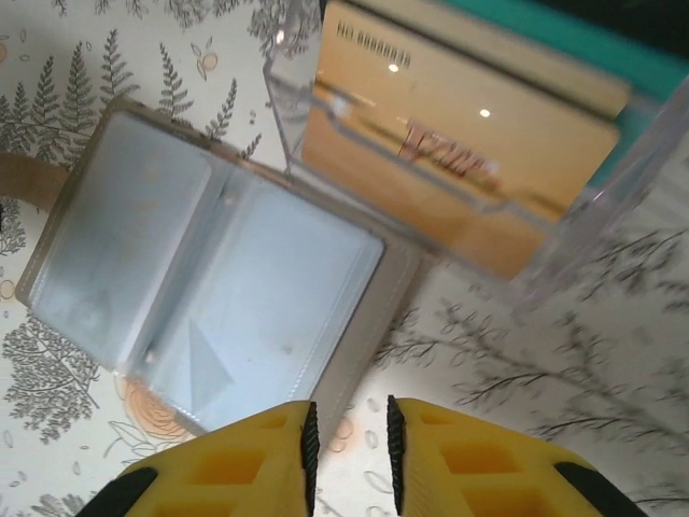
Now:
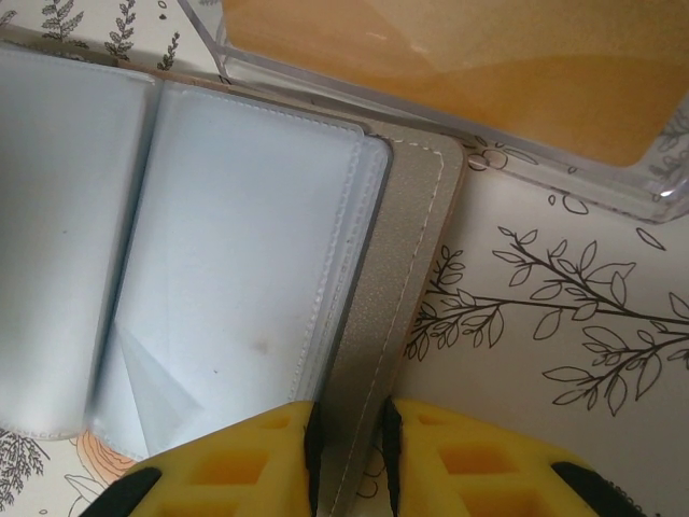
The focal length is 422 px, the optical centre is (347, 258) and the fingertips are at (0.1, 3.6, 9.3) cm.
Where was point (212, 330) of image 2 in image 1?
[252, 333]
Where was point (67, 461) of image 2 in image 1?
[113, 411]
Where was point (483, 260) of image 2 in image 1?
[428, 316]
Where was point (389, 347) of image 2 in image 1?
[362, 359]
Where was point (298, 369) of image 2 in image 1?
[306, 366]
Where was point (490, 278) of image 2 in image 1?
[430, 327]
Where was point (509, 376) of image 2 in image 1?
[434, 385]
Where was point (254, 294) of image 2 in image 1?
[285, 316]
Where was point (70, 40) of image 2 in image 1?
[179, 117]
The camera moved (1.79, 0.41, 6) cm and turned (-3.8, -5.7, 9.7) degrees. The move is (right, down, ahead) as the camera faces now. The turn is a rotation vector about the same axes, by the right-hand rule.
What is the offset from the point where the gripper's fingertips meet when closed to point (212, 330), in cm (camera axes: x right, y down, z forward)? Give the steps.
Same point in image 1: (252, 333)
Lens distortion: small
With the camera's turn undone = (252, 333) rotated by (3.8, 5.7, -9.7) degrees = (307, 315)
Disparity in x = 307 - 212 = 95 px
Pixels from centre = 307 - 347 = -40 px
Depth = (focal length · move right - pixels from centre · move ahead) / disparity = (422 · 1.79 - (-40) · 6) / 95 = (755.38 - (-240)) / 95 = 995.38 / 95 = 10.5 cm
Right of the camera = (x - centre x) · depth / focal length = (212 - 347) · 10.5 / 422 = -3.4 cm
Down from the camera = (y - centre y) · depth / focal length = (330 - 258) · 10.5 / 422 = 1.8 cm
Offset = (right, down, depth) - fingertips = (-3.4, 1.8, 10.5) - (0.1, 3.6, 9.3) = (-3.5, -1.8, 1.2) cm
Would the fingertips close on that exact spot? no
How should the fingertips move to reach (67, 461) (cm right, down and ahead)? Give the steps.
Same point in image 1: (113, 411)
Lens distortion: small
With the camera's turn undone = (113, 411) rotated by (3.8, 5.7, -9.7) degrees = (194, 405)
Disparity in x = 194 - 67 = 127 px
Pixels from centre = 194 - 347 = -153 px
Depth = (focal length · move right - pixels from centre · move ahead) / disparity = (422 · 1.79 - (-153) · 6) / 127 = (755.38 - (-918)) / 127 = 1673.38 / 127 = 13.2 cm
Right of the camera = (x - centre x) · depth / focal length = (67 - 347) · 13.2 / 422 = -8.8 cm
Down from the camera = (y - centre y) · depth / focal length = (461 - 258) · 13.2 / 422 = 6.3 cm
Offset = (right, down, depth) - fingertips = (-8.8, 6.3, 13.2) - (0.1, 3.6, 9.3) = (-8.9, 2.7, 3.9) cm
Would the fingertips close on that exact spot? no
